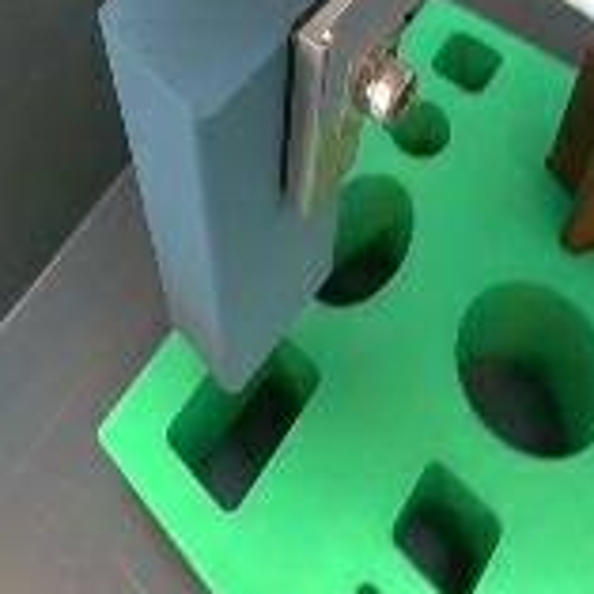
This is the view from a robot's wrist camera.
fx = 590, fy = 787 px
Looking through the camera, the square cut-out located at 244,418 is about 0.269m away.
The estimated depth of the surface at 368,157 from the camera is 0.263m.
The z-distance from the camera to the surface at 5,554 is 0.250m.
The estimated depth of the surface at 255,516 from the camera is 0.206m.
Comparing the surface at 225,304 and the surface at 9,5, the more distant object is the surface at 9,5.
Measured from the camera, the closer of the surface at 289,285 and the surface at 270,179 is the surface at 270,179.
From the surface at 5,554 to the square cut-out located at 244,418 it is 0.112m.
